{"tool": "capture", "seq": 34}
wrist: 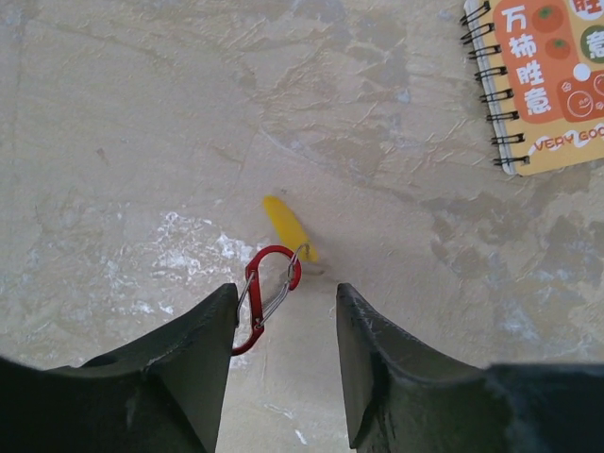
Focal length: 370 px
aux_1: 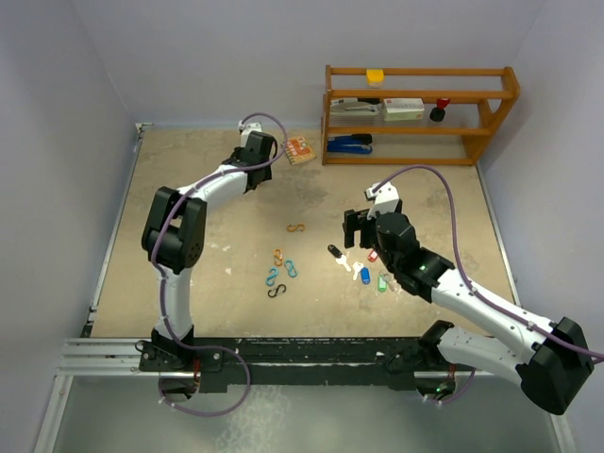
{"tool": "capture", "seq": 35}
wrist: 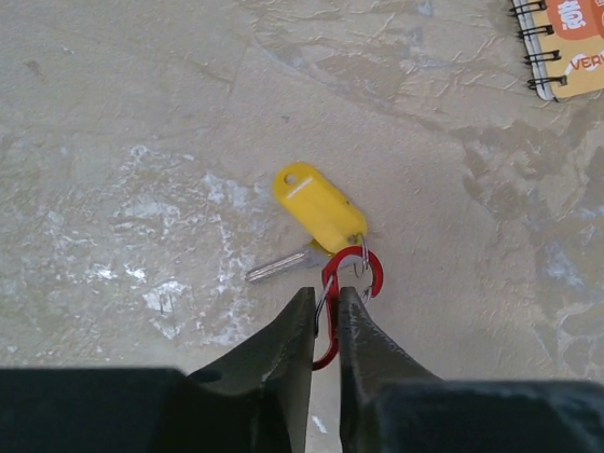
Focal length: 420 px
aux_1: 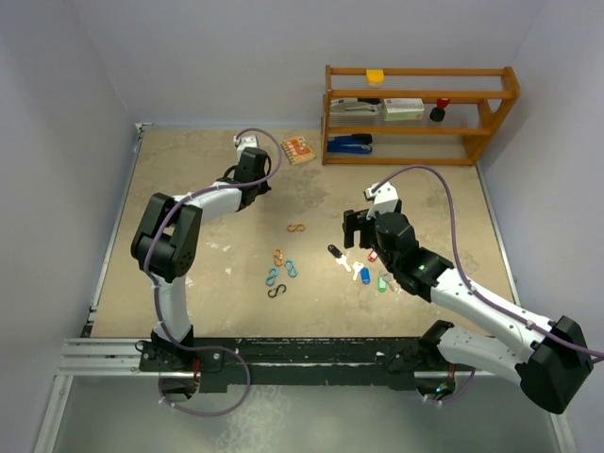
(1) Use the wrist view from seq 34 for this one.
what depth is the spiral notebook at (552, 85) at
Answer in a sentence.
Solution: Along the camera's viewing axis, the spiral notebook at (552, 85) is 0.200 m out.
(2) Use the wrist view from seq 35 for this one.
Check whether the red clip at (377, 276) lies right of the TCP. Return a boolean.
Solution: True
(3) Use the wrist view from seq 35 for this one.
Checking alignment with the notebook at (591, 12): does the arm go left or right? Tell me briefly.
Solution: The notebook at (591, 12) lies to the gripper's right.
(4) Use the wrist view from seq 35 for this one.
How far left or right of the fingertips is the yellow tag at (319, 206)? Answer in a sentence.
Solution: The left-right offset of the yellow tag at (319, 206) with respect to the end effector is 0.005 m to the left.
